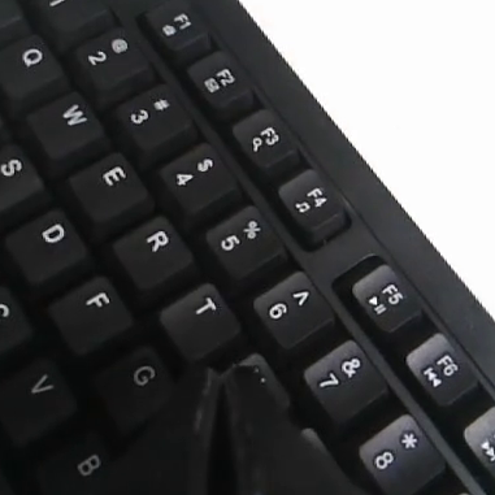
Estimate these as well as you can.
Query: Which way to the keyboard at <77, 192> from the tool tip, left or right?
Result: Left.
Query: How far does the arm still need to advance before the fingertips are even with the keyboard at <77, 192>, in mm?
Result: 44 millimetres.
